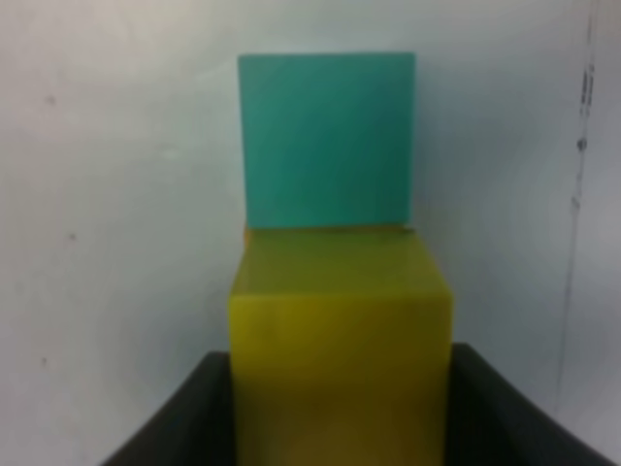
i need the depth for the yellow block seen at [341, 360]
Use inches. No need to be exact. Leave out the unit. 5
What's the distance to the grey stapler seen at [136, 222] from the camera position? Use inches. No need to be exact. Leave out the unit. Not in view.
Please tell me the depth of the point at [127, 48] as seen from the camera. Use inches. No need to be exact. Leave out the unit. 7
